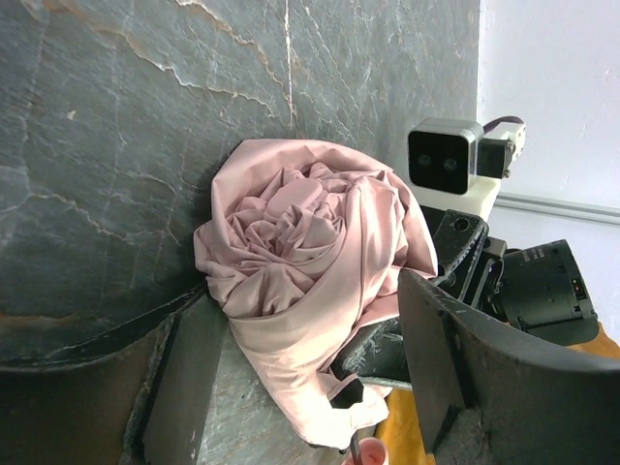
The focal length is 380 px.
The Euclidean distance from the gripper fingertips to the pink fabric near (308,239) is 2.7 centimetres.
